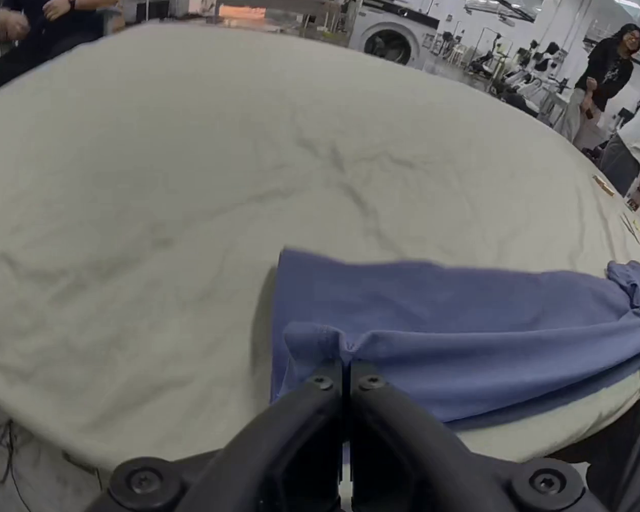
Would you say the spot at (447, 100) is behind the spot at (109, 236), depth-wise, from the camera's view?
yep
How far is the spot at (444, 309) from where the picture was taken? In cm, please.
20.5
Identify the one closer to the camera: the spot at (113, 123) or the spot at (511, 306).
spot at (511, 306)
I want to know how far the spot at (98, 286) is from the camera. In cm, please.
16.6
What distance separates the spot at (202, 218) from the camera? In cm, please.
22.4
